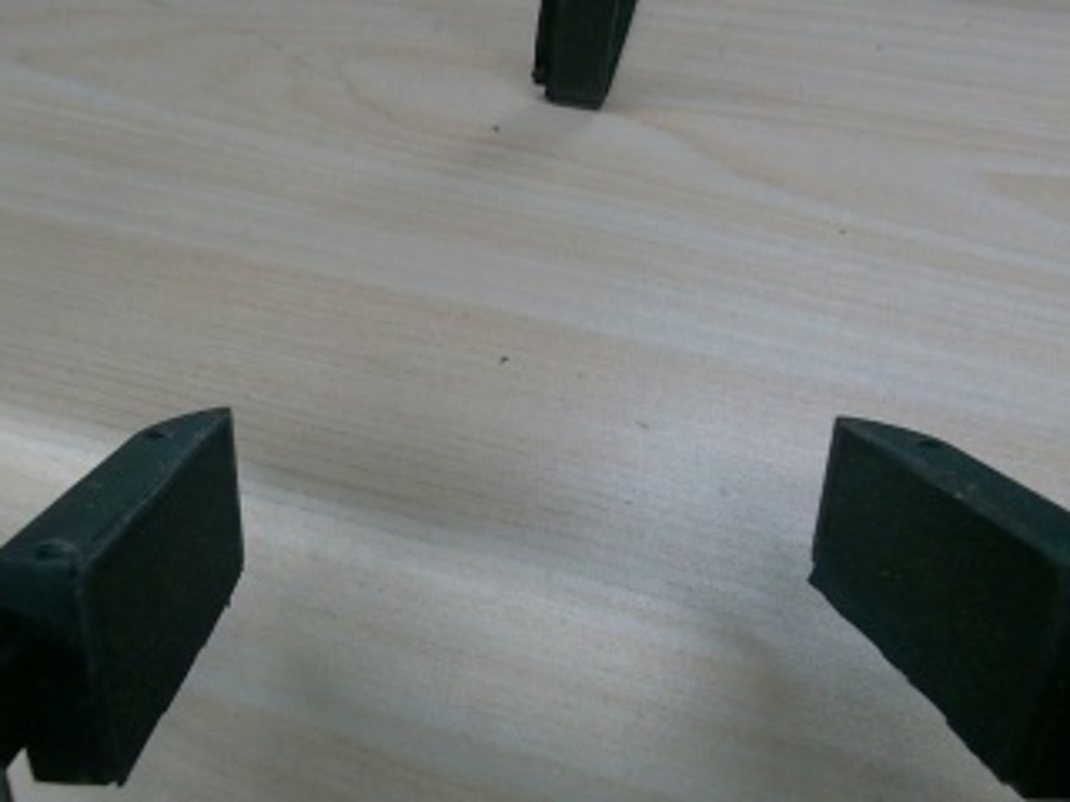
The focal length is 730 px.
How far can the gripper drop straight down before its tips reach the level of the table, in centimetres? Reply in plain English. The tips are 1.5 cm up.
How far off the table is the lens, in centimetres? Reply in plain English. It's 11.4 cm up.
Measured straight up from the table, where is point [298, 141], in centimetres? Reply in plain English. Its height is 0.0 cm.
